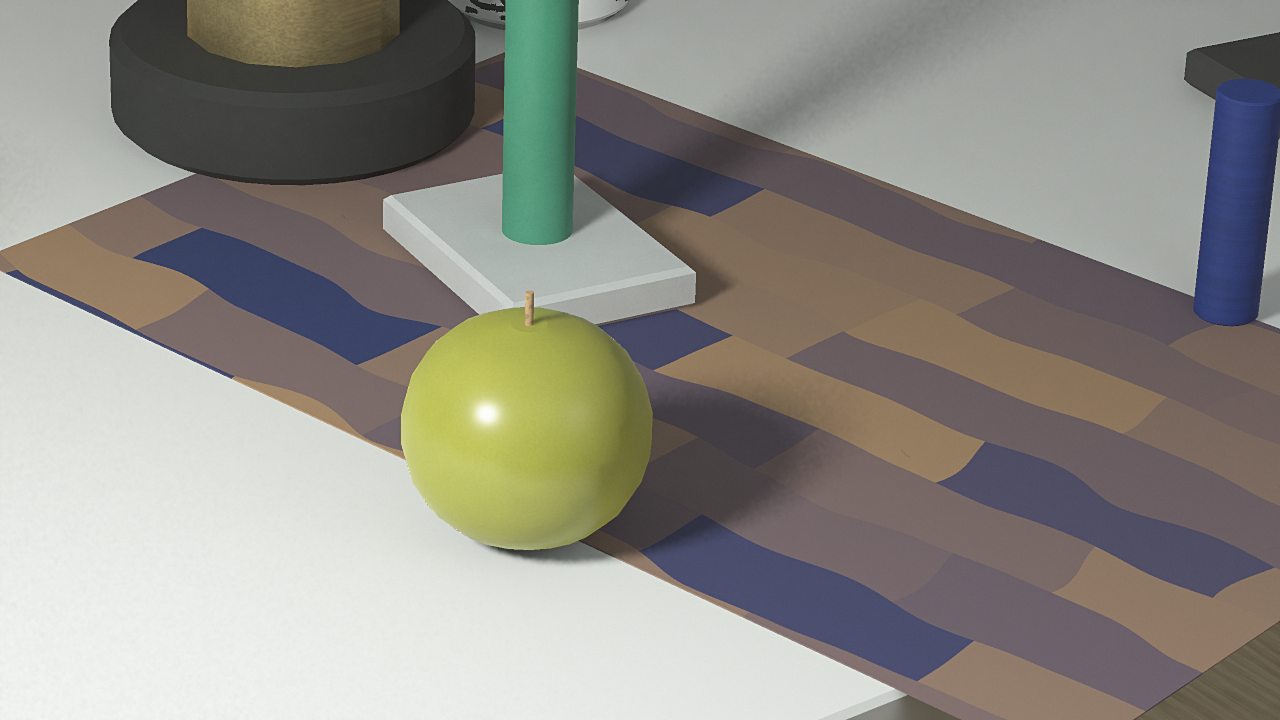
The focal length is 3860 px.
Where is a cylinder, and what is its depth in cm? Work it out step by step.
Pixel: (1237, 202)
Endpoints: (1224, 325), (1251, 79)
Apparent size = sqrt((1251 - 1224)^2 + (325 - 79)^2) = 247 px
Actual size: about 8.3 cm
Depth = focal length * actual size / apparent size = 3860 * 8.3 / 247 = 129.7 cm
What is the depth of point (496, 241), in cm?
128.1
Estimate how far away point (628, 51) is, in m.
1.473
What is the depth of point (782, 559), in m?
1.129
